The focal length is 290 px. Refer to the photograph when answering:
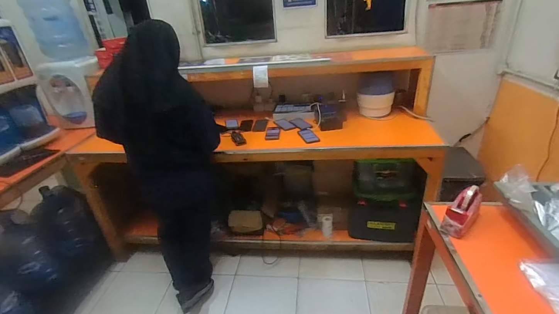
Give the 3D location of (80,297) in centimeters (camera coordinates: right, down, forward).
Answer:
(-120.1, 85.0, 176.7)

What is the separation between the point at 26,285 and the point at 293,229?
5.006 ft

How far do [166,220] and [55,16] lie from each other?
149.0 cm

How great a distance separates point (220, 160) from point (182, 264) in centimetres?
69.4

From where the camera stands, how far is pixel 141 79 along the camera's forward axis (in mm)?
1399

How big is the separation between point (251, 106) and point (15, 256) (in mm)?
1578

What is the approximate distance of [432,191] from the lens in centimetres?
150.3

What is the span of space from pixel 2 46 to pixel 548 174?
9.902ft

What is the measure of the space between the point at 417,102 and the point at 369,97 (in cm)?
25.9

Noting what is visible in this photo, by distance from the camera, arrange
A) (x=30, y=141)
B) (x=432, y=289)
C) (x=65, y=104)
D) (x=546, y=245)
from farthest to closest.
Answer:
1. (x=65, y=104)
2. (x=30, y=141)
3. (x=432, y=289)
4. (x=546, y=245)

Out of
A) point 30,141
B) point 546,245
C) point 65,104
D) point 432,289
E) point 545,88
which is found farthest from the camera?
point 65,104

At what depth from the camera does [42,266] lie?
169.8 cm

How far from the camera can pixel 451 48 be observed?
6.170 feet

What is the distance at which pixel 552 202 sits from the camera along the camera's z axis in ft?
2.742

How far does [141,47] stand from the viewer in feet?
4.294

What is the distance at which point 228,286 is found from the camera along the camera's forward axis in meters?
1.798

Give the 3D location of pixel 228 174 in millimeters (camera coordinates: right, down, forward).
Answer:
(-329, 116, 1902)

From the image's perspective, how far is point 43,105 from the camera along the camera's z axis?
75.70 inches

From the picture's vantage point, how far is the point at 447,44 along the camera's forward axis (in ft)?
6.175

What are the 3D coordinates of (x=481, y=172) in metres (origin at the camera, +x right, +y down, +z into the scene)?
(1.296, 0.098, 1.881)

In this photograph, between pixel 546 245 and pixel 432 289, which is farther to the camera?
pixel 432 289

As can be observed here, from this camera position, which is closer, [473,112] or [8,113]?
[8,113]

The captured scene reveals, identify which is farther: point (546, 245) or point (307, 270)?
point (307, 270)
